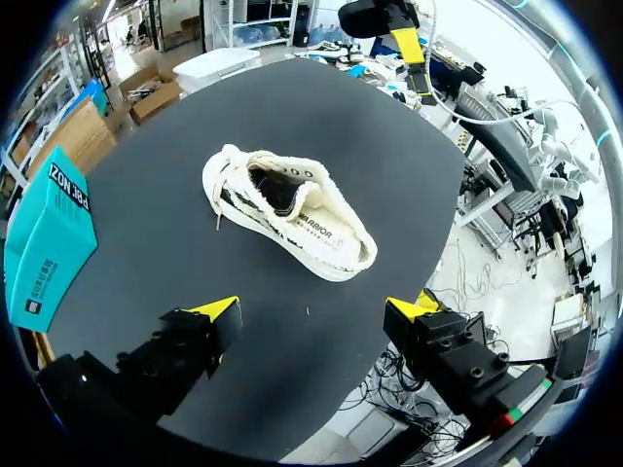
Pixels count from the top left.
- When you look at this photo, can you tell me which of the two, the spot at pixel column 479, row 230 or the spot at pixel column 347, row 161, is positioned farther away from the camera that took it?
- the spot at pixel column 479, row 230
- Does the camera see the spot at pixel column 486, row 178 at a greater distance than the spot at pixel column 406, row 115?
- yep
- Camera distance of the spot at pixel column 466, row 96?
- 69 centimeters
- How far away does the spot at pixel column 182, row 108 sit from the point where this was shot?
- 37 centimeters
- What is the Euclidean distance between the spot at pixel column 479, row 230 and the spot at pixel column 486, row 178?
- 53 centimeters
- How far is the spot at pixel column 182, row 108 to the spot at pixel column 406, row 115?
- 60 centimeters
- What's the z-distance of the spot at pixel column 252, row 110 from the camera?
- 38 centimeters
